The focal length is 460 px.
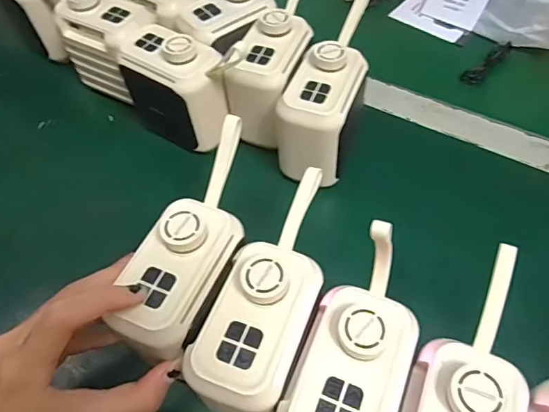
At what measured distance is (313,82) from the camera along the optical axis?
0.34 meters

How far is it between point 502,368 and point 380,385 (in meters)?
0.06

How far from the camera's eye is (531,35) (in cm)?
47.0

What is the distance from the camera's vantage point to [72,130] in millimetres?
479

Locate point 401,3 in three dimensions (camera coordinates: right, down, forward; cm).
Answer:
(16.0, -25.5, 56.0)

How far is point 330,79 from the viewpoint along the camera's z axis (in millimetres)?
345

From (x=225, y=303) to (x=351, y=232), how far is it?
17.8 cm

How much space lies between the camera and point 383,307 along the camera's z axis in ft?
0.77

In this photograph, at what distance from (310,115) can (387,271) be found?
13.4 centimetres

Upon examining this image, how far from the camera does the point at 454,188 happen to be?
40.1 centimetres

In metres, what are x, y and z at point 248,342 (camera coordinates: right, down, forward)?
(-0.013, 0.070, 0.239)

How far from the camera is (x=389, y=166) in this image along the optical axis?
420mm

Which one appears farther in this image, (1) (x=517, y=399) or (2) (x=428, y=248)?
(2) (x=428, y=248)

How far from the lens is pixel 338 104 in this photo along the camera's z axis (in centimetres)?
33.2

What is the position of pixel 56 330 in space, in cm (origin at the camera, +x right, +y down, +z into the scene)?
(-10.3, 5.9, 22.9)

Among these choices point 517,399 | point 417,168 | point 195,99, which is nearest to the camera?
point 517,399

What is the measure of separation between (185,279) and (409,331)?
0.12 m

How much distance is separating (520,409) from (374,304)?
8.3 cm

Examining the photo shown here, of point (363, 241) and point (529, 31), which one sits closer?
point (363, 241)

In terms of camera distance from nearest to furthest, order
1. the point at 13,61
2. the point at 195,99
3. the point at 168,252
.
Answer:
the point at 168,252, the point at 195,99, the point at 13,61

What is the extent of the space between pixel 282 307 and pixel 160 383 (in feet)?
0.27

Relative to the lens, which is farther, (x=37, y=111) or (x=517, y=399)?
(x=37, y=111)

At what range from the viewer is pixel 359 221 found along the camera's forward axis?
0.40 metres
